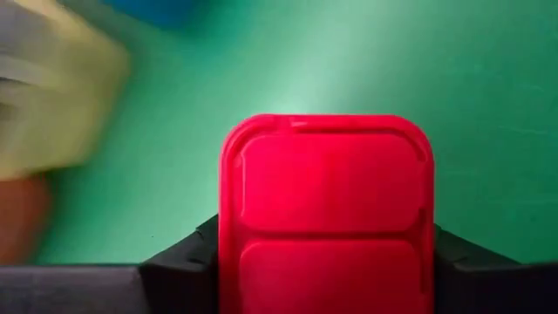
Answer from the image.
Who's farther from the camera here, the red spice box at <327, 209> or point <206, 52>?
Point <206, 52>
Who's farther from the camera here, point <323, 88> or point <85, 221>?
Point <85, 221>
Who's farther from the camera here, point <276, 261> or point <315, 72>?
Point <315, 72>
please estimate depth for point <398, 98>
17.8 centimeters
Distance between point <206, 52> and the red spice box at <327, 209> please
17.3 centimeters
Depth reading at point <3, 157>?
19.1 centimeters
